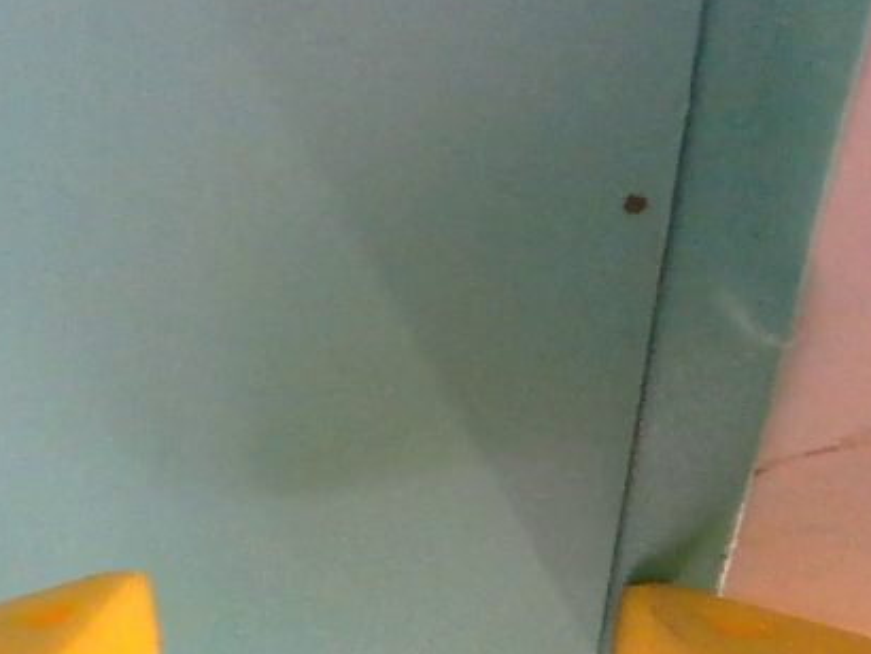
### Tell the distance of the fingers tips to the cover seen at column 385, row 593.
1.0 centimetres.

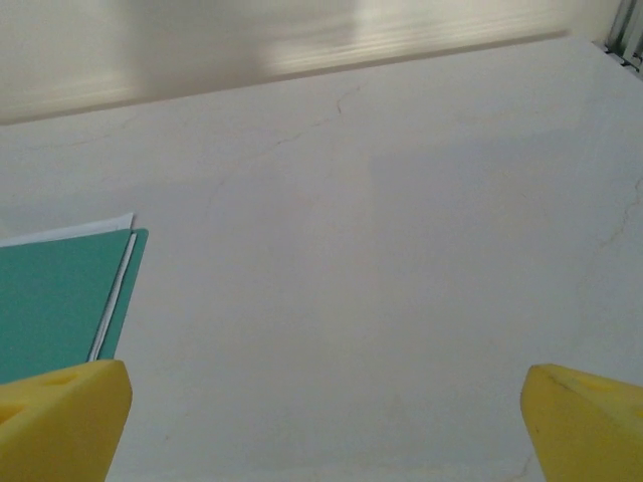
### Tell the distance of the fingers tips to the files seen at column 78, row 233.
27.0 centimetres.

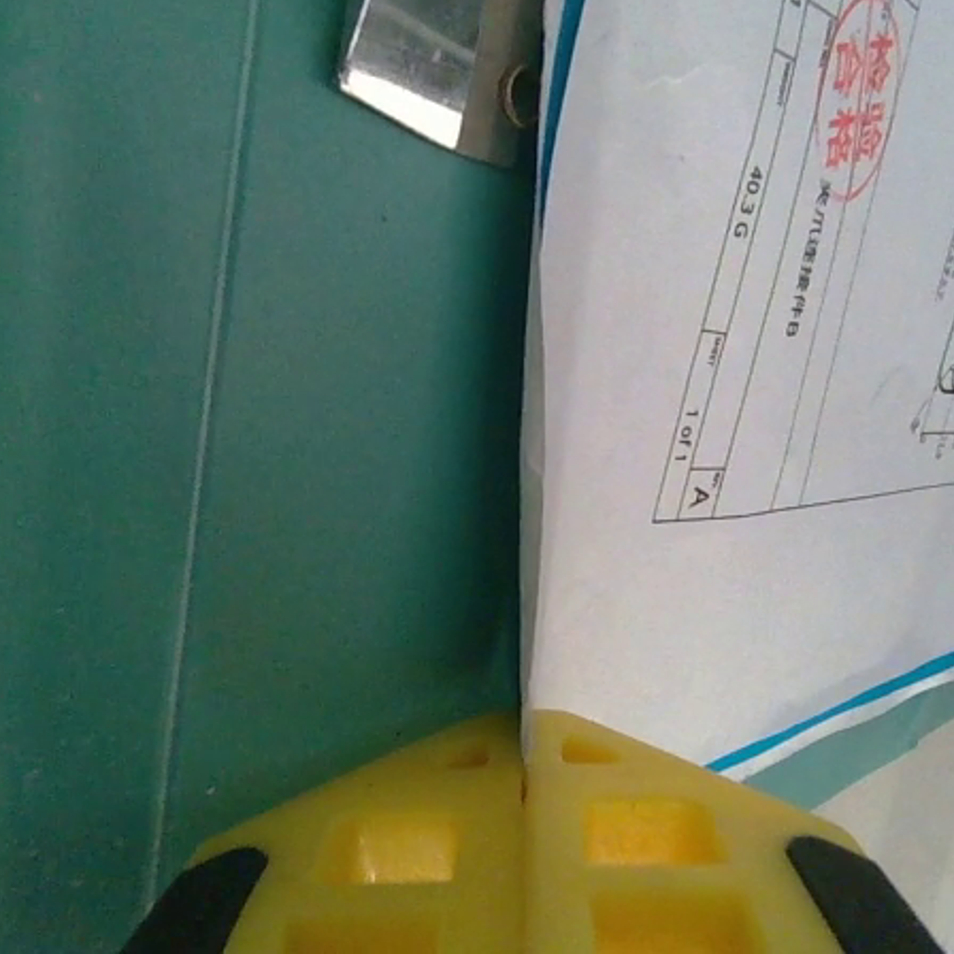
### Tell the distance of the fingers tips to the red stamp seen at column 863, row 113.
9.2 centimetres.

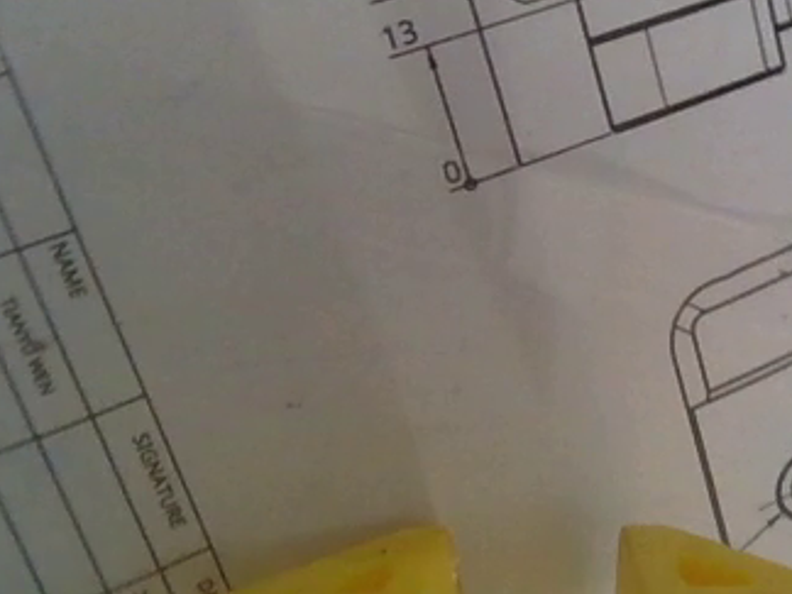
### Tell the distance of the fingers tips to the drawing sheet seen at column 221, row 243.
4.3 centimetres.

